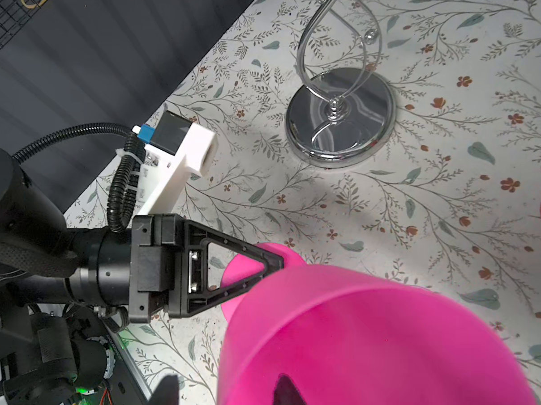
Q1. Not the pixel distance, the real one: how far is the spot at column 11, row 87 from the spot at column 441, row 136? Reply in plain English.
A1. Approximately 60.2 cm.

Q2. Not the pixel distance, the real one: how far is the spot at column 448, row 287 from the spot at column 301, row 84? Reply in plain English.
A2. Approximately 33.8 cm.

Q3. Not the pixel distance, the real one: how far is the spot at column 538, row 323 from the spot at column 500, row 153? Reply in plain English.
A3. Approximately 17.6 cm.

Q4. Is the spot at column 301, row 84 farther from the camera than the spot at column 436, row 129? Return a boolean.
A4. True

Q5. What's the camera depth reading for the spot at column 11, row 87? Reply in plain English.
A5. Close to 40.6 cm.

